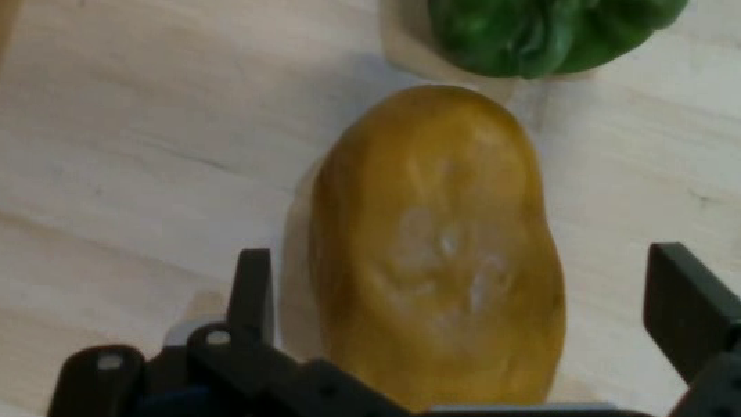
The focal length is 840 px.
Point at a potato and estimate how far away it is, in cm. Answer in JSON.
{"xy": [438, 245], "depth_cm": 19.3}
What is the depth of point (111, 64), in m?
0.256
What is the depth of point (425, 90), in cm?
21.8
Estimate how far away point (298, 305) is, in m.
0.238
